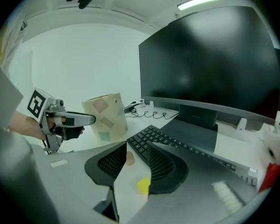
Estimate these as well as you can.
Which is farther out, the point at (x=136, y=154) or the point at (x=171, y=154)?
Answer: point at (x=136, y=154)
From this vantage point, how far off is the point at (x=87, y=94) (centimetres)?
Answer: 53.7
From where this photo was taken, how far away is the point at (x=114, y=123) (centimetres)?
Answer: 25.7
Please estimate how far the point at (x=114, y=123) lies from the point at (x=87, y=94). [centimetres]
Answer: 51.9
